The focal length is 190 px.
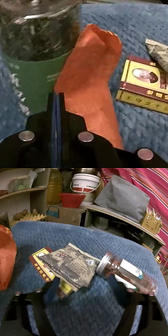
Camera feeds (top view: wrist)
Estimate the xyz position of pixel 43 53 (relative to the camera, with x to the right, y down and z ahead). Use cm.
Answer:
(-2.2, -1.7, 10.2)

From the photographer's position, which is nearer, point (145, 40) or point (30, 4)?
point (30, 4)

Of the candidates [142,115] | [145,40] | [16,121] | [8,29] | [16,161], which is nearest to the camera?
[16,161]

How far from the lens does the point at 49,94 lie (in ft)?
0.400

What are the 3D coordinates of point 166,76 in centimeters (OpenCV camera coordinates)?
(10.0, -0.6, 21.5)

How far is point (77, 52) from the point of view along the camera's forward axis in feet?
0.380

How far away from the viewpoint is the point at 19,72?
0.112 meters

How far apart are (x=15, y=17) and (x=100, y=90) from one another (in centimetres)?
8.6

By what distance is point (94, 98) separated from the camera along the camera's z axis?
145mm

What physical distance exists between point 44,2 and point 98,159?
3.27 inches

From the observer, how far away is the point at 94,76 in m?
0.140

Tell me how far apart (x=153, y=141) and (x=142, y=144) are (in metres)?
0.013

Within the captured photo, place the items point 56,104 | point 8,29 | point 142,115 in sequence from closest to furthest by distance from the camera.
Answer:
point 8,29
point 56,104
point 142,115

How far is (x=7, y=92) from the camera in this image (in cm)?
20.3

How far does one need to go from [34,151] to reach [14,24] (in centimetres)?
6.3

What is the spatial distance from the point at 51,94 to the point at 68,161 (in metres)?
0.056

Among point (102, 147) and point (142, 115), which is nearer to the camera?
point (102, 147)

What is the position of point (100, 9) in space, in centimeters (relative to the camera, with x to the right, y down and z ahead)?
(3.2, -13.1, 32.0)

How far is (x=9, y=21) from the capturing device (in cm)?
8.9

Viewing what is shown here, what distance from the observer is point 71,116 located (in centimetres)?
10.2

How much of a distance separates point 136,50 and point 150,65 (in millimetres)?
50

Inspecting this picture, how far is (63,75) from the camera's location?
12.1 cm

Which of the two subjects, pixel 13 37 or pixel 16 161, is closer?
pixel 16 161
